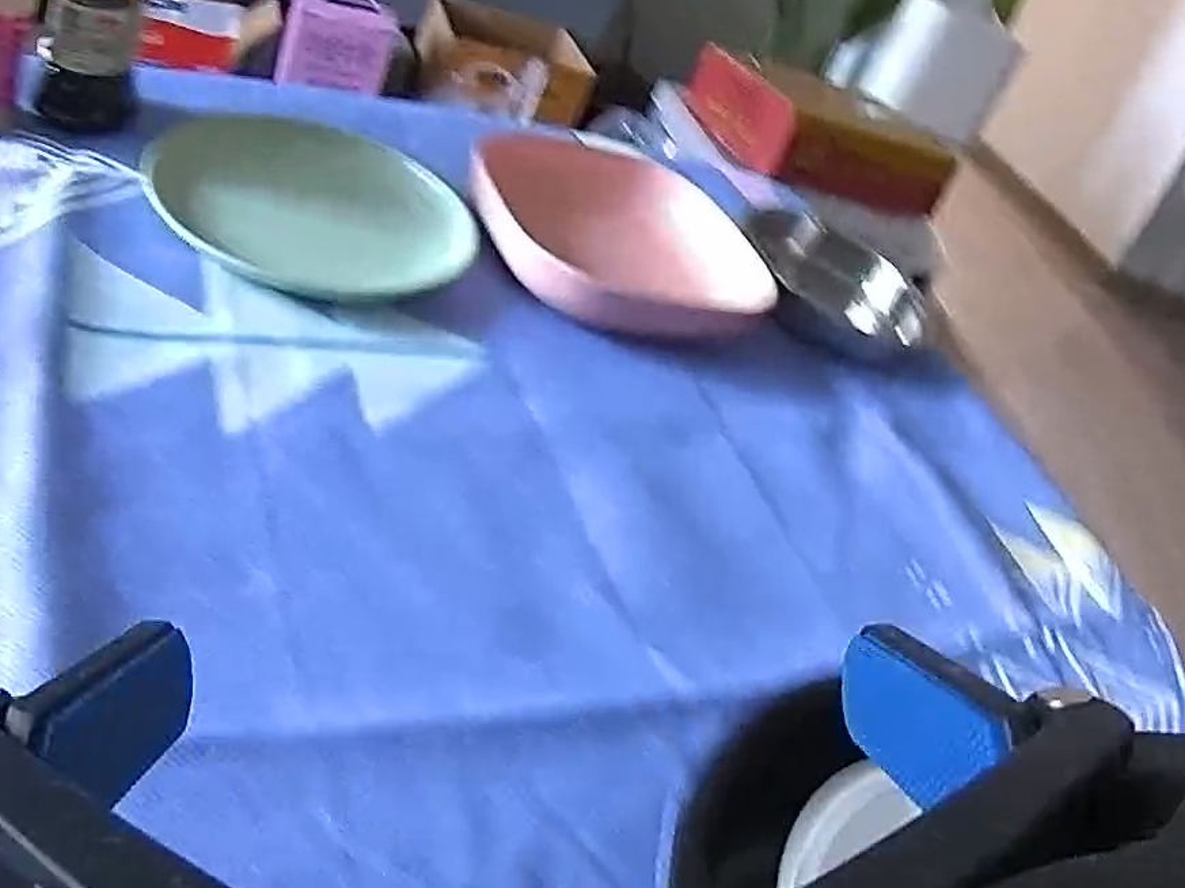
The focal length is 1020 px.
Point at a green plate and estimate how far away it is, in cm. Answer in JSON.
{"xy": [311, 211], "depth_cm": 38.4}
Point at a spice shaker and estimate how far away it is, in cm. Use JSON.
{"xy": [92, 15], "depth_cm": 35.3}
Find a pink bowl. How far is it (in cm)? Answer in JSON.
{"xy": [606, 235], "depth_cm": 45.4}
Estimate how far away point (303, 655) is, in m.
0.232
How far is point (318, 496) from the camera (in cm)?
27.5
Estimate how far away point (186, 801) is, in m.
0.191
